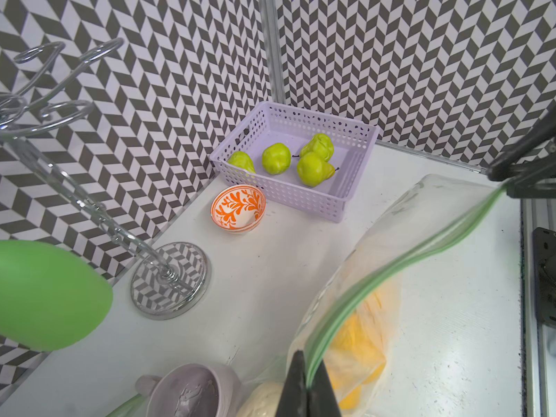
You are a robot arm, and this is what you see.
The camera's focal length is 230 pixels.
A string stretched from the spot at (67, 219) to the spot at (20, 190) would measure 68 millimeters.
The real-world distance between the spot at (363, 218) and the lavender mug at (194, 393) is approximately 419 millimeters.
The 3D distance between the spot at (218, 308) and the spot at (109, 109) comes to 361 millimeters.
